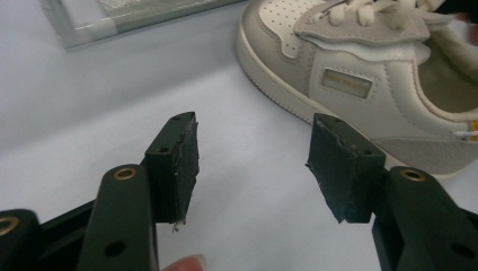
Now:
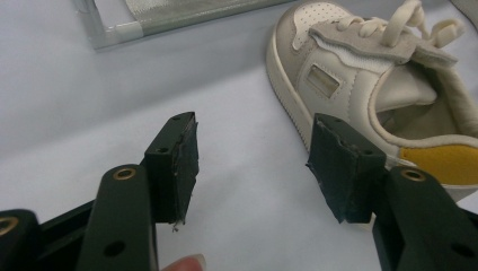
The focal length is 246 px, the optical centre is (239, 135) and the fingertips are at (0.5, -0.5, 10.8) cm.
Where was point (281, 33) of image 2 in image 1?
[255, 37]
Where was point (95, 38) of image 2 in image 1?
[64, 37]
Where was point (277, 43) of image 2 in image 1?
[254, 46]
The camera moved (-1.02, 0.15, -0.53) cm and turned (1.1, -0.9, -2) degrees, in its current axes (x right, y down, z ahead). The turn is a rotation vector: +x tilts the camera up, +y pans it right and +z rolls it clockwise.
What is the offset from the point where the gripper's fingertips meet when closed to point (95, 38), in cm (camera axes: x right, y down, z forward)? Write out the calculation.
In image 1: (64, 37)
Lens distortion: small
Corrected for the turn = (64, 37) rotated by (-1.1, 0.9, 2) degrees = (74, 38)
Shift in x = 74 - 95 = -21 px
Pixels from centre = 74 - 239 = -165 px
Depth = (focal length * move right - pixels from centre * move ahead) / shift = (246 * (-1.02) - (-165) * (-0.53)) / (-21) = (-250.92 - 87.45) / (-21) = -338.37 / (-21) = 16.1 cm
Right of the camera = (x - centre x) * depth / focal length = (95 - 239) * 16.1 / 246 = -9.4 cm
Down from the camera = (y - centre y) * depth / focal length = (38 - 135) * 16.1 / 246 = -6.3 cm
From the fingertips = (right, down, depth) - fingertips = (-9.4, -6.3, 16.1) - (0.5, -0.5, 10.8) = (-9.9, -5.8, 5.3) cm
Would the fingertips close on that exact spot? no
